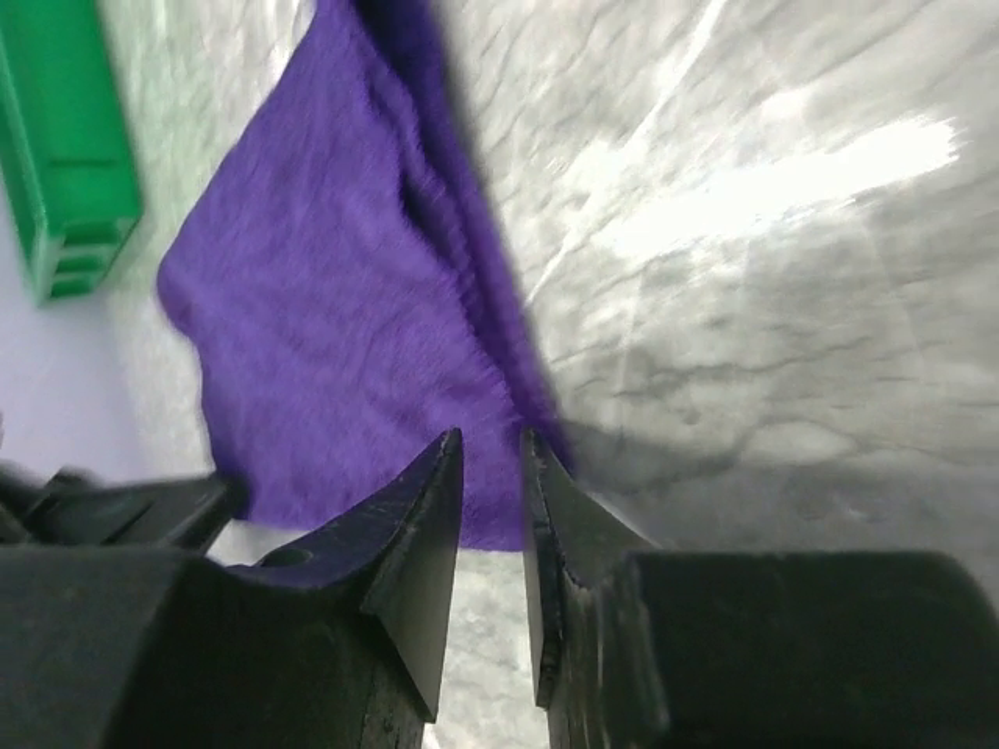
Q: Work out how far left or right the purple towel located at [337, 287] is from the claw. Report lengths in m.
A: left: 0.054 m
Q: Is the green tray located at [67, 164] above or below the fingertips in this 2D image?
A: above
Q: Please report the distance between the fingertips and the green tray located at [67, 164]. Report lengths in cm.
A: 42.3 cm
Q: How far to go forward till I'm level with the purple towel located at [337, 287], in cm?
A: 7.4 cm
